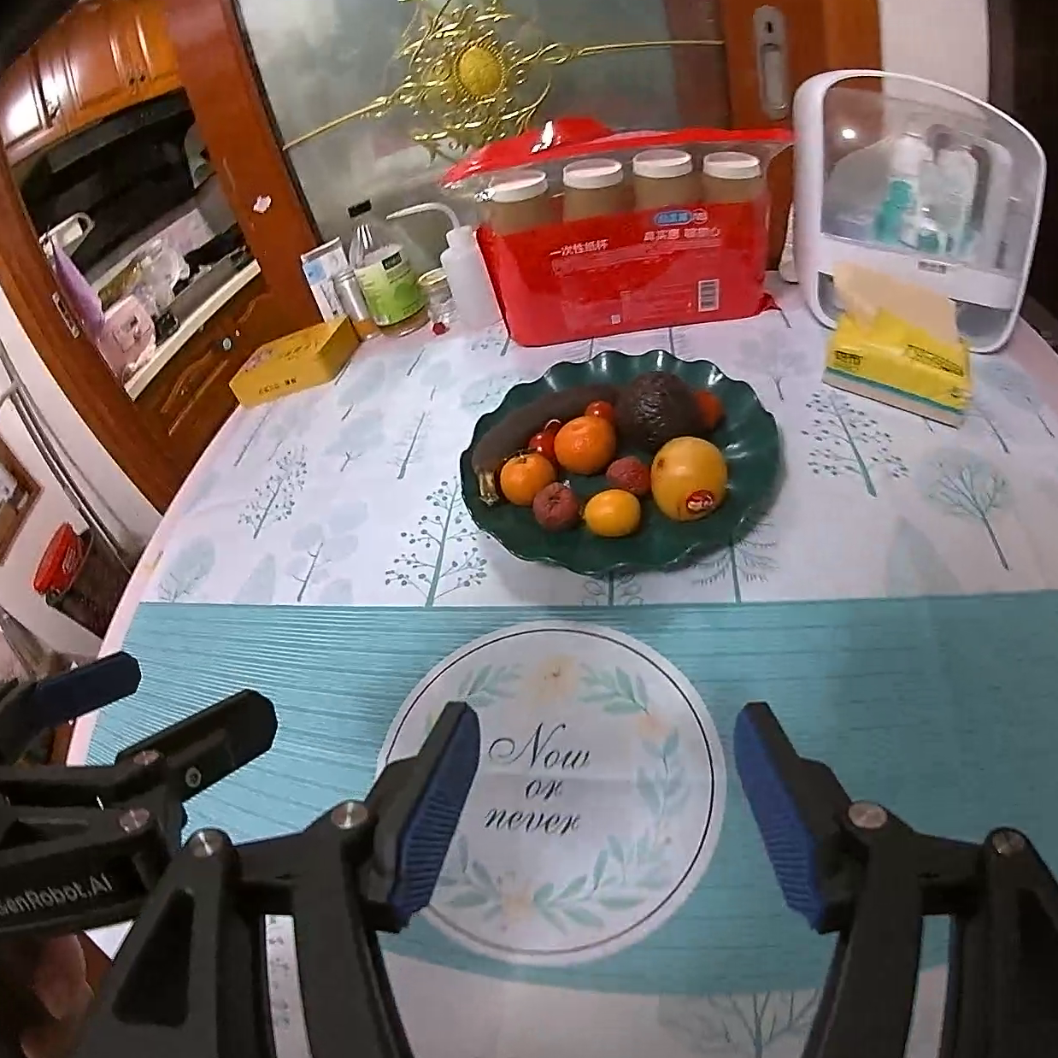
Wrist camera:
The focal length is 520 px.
Prompt: Please work out how wide the fruit @ (687, 471) is.
(a) 3.5 inches
(b) 1.0 inches
(c) 1.9 inches
(d) 0.6 inches
Response: (c)

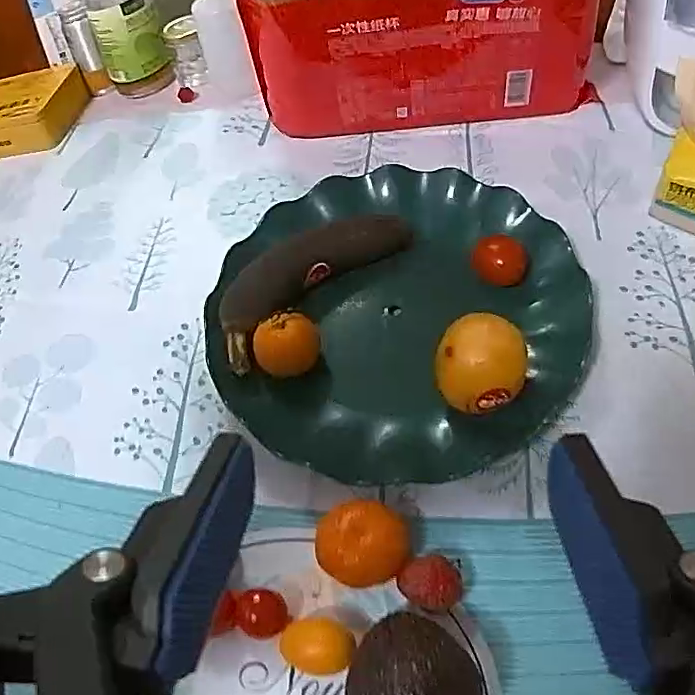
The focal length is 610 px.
Prompt: Please work out how wide the dark green plate is.
(a) 77.5 inches
(b) 38.2 inches
(c) 9.3 inches
(d) 18.8 inches
Response: (c)

